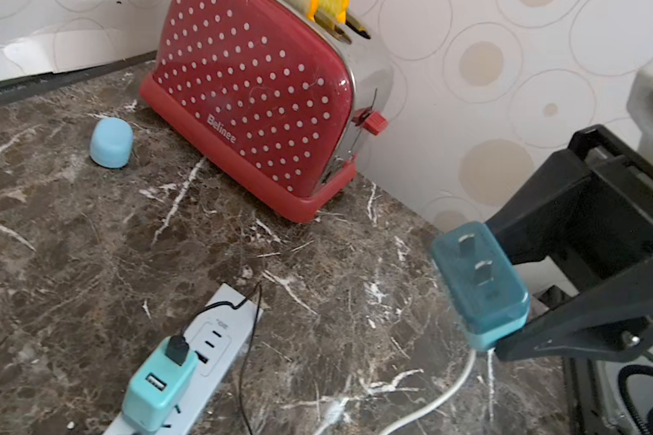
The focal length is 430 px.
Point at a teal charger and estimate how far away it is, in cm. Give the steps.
Location: (161, 378)
Endpoints: (132, 425), (186, 341)
Size in the image = √((186 − 132)² + (425 − 341)²) = 100 px
True size ≈ 5.9 cm
Depth = focal length × true size / size in the image = 430 × 5.9 / 100 = 25.4 cm
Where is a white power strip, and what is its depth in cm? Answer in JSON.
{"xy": [217, 335], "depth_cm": 34.7}
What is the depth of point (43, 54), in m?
0.55
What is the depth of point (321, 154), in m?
0.47
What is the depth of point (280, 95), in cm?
45.3
